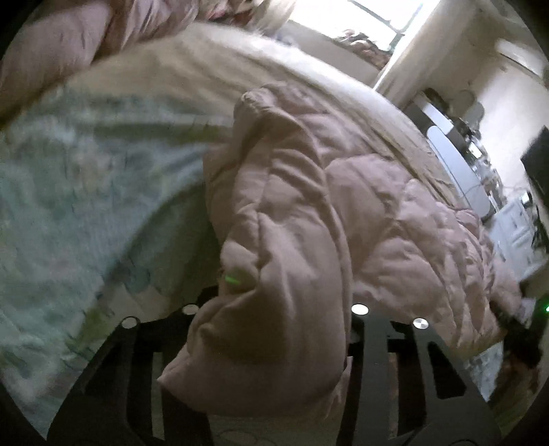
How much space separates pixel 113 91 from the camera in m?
0.250

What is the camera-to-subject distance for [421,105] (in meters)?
1.767

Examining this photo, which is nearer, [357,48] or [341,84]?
[341,84]

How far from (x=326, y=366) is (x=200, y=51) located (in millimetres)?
753

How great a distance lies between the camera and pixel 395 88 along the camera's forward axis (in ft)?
5.957

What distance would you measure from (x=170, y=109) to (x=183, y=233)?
210 millimetres

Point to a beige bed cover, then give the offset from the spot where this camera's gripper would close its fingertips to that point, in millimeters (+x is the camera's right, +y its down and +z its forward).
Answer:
(213,69), offset (-150, -403, 280)

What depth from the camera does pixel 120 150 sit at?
20.3cm

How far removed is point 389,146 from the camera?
0.523 m

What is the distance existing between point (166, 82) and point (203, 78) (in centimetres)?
8.6

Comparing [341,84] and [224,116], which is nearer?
[224,116]

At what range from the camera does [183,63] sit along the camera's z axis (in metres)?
0.387

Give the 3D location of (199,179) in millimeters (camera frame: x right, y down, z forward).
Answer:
(-82, -42, 219)

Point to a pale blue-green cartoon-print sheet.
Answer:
(69, 191)

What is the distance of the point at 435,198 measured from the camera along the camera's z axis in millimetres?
479

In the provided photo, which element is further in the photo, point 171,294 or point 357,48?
point 357,48

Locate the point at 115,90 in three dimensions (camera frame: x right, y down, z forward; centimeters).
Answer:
(-29.3, -23.6, 25.3)

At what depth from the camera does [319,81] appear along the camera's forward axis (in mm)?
640

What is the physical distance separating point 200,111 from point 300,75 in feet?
1.612
